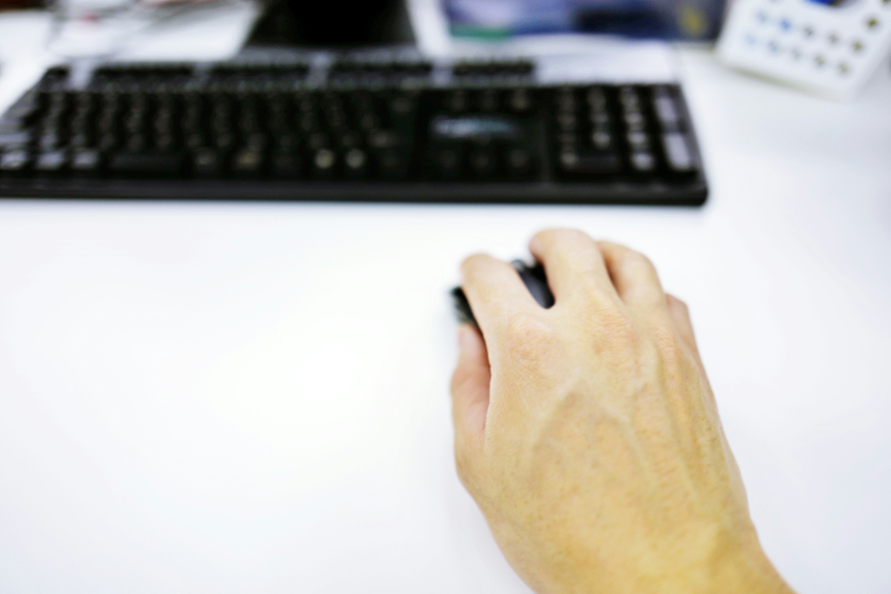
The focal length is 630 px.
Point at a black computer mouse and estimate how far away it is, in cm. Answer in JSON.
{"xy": [528, 280], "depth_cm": 31.3}
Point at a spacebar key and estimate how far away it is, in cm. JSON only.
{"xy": [147, 164], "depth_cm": 36.9}
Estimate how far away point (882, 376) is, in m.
0.292
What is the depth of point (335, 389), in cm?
29.4
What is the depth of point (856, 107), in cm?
42.6
